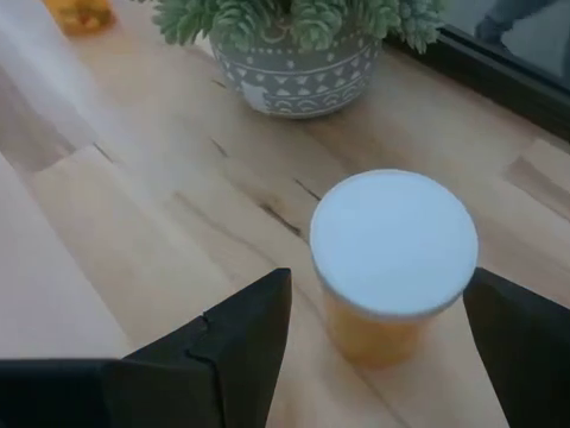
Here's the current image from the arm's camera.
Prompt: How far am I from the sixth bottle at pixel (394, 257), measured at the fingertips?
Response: 0.6 inches

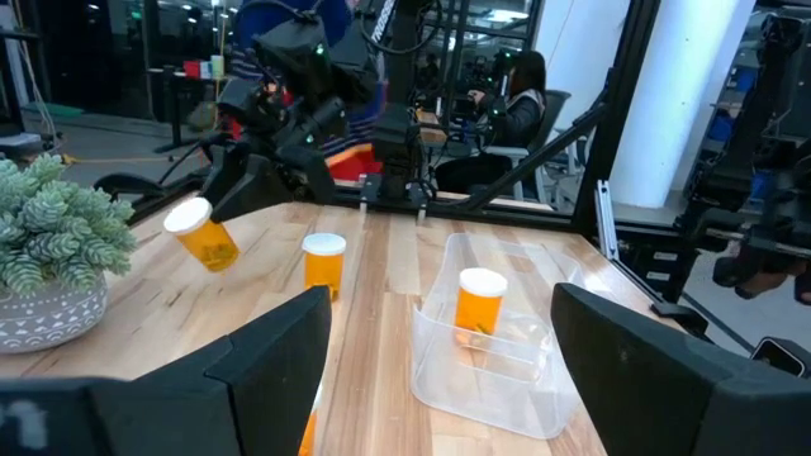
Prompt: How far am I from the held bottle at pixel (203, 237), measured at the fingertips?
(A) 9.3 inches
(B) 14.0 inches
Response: (B)

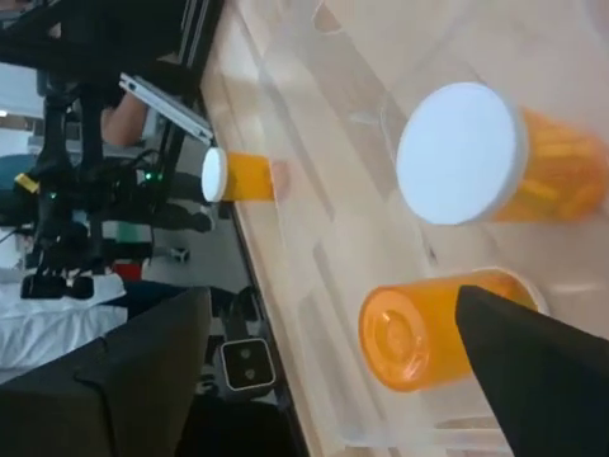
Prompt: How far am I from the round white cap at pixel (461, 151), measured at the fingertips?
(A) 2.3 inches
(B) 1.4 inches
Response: (A)

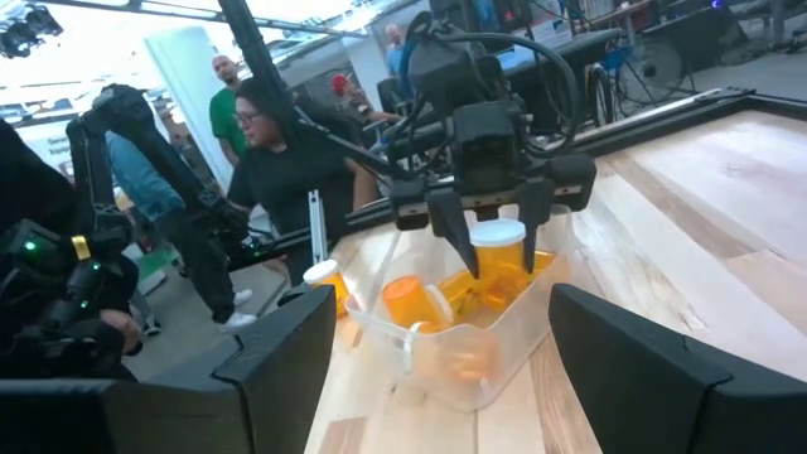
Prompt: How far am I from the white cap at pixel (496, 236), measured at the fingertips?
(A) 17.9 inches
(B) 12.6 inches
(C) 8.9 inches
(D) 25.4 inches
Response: (C)

